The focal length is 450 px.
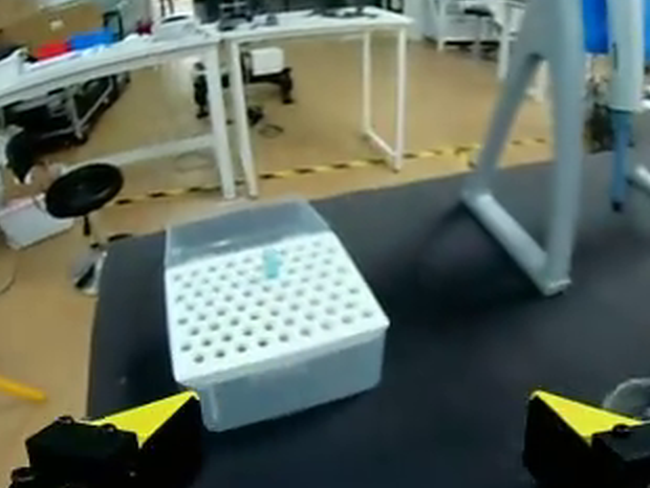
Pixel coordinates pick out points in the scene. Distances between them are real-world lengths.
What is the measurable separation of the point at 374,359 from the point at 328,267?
70 millimetres

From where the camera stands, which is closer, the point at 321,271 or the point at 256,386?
the point at 256,386

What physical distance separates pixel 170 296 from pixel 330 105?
9.148 ft

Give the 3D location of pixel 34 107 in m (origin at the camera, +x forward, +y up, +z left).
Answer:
(2.375, 0.873, 1.924)

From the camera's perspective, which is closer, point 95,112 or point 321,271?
point 321,271

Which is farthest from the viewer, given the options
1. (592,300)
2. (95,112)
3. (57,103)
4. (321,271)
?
(95,112)

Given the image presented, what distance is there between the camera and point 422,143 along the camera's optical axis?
2384 millimetres

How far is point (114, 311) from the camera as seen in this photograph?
1.205 ft

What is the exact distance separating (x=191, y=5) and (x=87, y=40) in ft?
13.23

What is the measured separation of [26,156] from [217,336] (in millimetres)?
1491

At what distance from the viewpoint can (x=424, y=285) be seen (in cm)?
37.8

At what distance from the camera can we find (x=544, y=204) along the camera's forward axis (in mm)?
474

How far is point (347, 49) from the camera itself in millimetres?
4267

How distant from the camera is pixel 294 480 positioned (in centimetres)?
24.4

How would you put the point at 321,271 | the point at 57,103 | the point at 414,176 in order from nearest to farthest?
the point at 321,271, the point at 414,176, the point at 57,103

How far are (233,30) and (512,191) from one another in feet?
4.88

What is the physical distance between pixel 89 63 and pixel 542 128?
2560 millimetres

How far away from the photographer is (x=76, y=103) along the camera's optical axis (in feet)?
8.37

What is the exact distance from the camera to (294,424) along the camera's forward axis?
0.908 ft

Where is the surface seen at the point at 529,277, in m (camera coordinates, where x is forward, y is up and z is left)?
(0.377, -0.031, -0.186)

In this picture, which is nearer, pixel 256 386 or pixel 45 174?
pixel 256 386

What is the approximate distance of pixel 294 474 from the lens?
0.25 meters

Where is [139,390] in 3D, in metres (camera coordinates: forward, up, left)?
(0.300, -0.109, 0.139)
